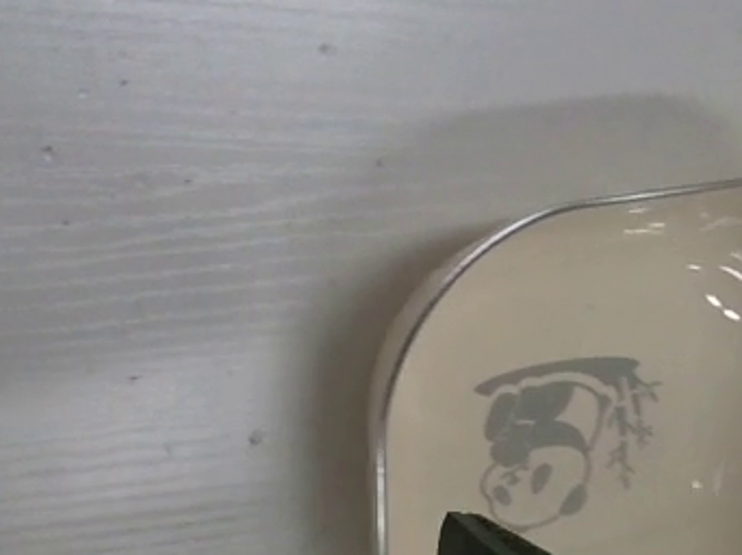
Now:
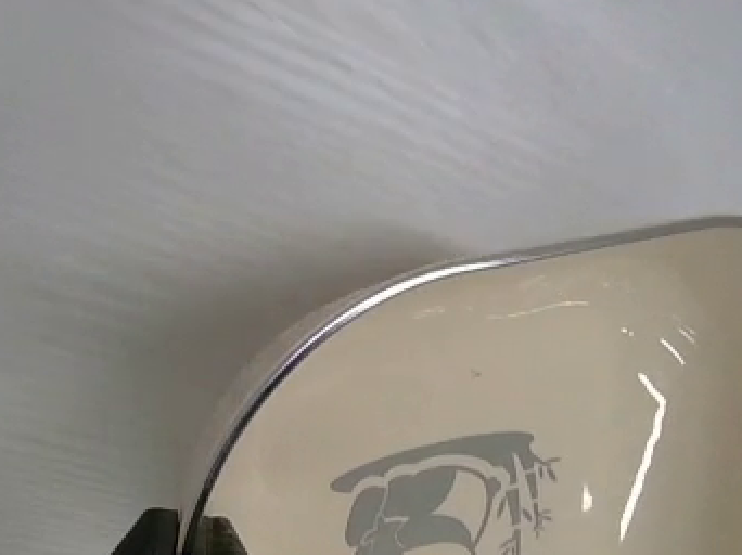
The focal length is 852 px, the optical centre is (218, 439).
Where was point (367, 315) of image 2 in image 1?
moved
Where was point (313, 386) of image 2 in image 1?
moved
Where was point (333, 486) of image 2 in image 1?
moved
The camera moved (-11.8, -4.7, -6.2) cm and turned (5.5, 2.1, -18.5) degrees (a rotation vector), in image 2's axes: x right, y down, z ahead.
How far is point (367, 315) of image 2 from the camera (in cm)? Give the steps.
In image 1: it moved, so can't triangulate
Depth: about 15.4 cm
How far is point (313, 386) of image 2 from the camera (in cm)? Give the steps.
In image 1: it moved, so can't triangulate
Depth: about 15.3 cm
